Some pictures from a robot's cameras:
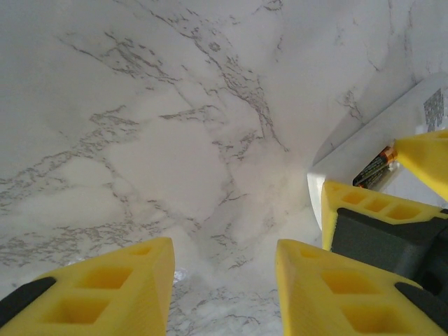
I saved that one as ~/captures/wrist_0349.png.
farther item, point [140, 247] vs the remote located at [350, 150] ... remote located at [350, 150]
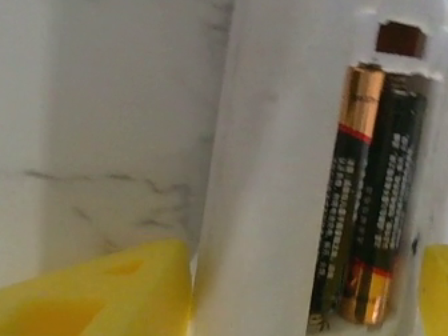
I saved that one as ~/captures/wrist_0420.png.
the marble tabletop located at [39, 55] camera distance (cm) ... 7.9
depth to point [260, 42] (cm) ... 8.3
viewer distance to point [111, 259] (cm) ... 8.8
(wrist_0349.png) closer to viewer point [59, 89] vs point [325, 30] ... point [59, 89]
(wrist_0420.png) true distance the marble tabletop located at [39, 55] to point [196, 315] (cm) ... 5.0
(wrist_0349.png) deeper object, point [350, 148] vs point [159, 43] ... point [350, 148]
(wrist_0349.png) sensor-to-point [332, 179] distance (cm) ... 16.6
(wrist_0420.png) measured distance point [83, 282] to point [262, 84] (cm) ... 3.9
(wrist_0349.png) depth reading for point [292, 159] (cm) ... 16.6
